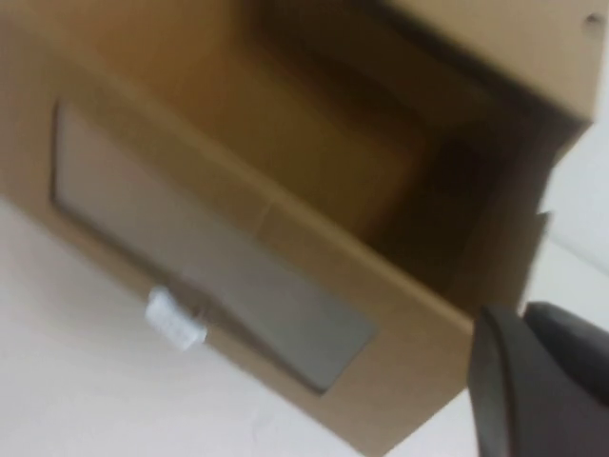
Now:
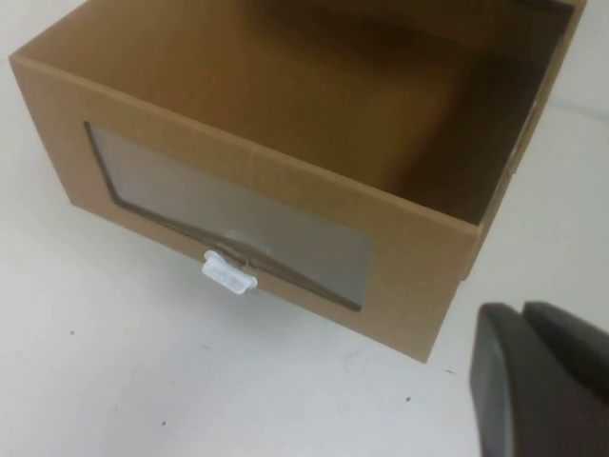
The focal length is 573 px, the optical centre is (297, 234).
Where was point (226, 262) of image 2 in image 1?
[177, 308]
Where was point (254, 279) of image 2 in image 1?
[203, 333]
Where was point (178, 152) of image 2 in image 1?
[169, 173]
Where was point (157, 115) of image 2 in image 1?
[161, 126]
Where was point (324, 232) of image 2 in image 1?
[318, 306]
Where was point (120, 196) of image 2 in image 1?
[60, 195]
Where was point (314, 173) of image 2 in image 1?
[340, 244]
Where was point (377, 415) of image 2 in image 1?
out of view
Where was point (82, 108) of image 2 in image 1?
[58, 88]
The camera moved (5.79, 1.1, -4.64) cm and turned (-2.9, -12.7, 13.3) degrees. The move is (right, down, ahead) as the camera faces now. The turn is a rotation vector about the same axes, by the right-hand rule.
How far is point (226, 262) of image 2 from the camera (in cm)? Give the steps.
In image 1: (177, 308)
Lens distortion: small
Corrected for the turn = (177, 308) rotated by (2.9, 12.7, -13.3) degrees = (321, 288)
Shift in x = 321 - 226 = 95 px
Pixels from centre = 321 - 297 = 24 px
Depth = (focal length · move right - pixels from centre · move ahead) / shift = (573 · 5.79 - 24 · (-4.64)) / 95 = (3317.67 - (-111.36)) / 95 = 3429.03 / 95 = 36.1 cm
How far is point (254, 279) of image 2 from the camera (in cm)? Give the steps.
In image 1: (203, 333)
Lens distortion: small
Corrected for the turn = (203, 333) rotated by (2.9, 12.7, -13.3) degrees = (352, 307)
Shift in x = 352 - 254 = 98 px
Pixels from centre = 352 - 297 = 55 px
Depth = (focal length · move right - pixels from centre · move ahead) / shift = (573 · 5.79 - 55 · (-4.64)) / 98 = (3317.67 - (-255.2)) / 98 = 3572.87 / 98 = 36.5 cm
